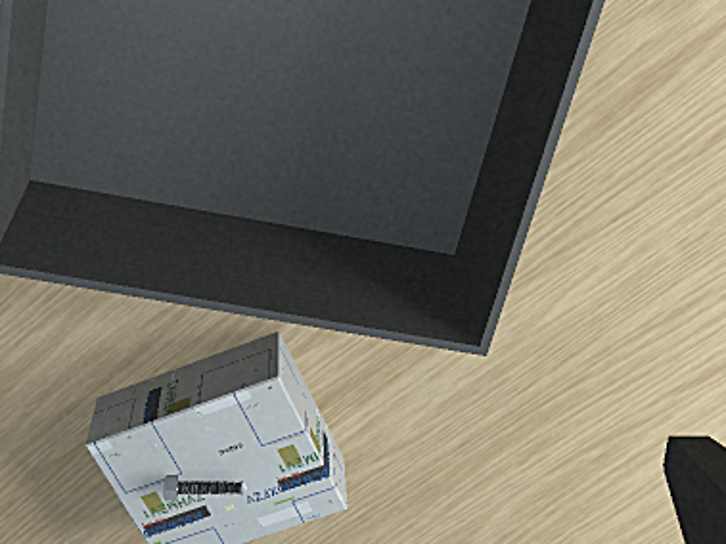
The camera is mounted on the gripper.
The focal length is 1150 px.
nearest to cam (the surface at <602, 525>|the bin @ <297, 54>): The bin @ <297, 54>.
Distance (the bin @ <297, 54>, the bolt @ <196, 487>): 0.176 meters.
true distance the box @ <219, 439> to the surface at <604, 232>: 0.172 meters.
camera range to the surface at <604, 232>: 0.462 meters.
dist the surface at <502, 123> to the surface at <75, 12>: 0.158 meters.
the bolt @ <196, 487> depth: 0.459 meters.
the box @ <219, 439> depth value: 0.456 meters.
